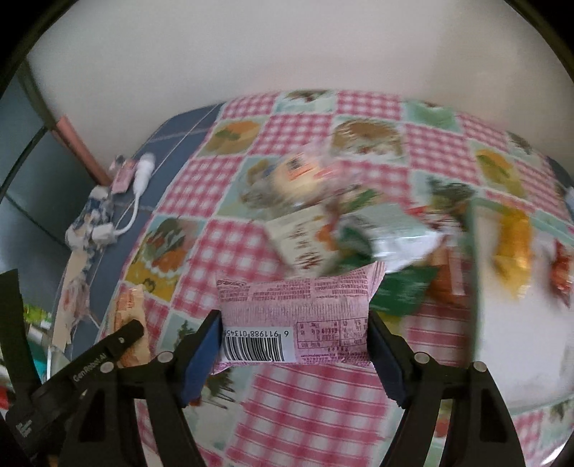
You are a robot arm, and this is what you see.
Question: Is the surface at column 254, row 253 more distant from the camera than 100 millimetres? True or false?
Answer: true

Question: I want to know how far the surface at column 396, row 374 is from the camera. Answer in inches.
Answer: around 2.5 inches

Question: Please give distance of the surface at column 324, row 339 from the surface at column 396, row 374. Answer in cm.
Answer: around 3.6 centimetres

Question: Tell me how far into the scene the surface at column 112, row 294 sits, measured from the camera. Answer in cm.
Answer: around 25.0 centimetres

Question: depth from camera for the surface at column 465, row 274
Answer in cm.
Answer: around 17.4 centimetres

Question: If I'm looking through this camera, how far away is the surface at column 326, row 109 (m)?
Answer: around 0.334 metres

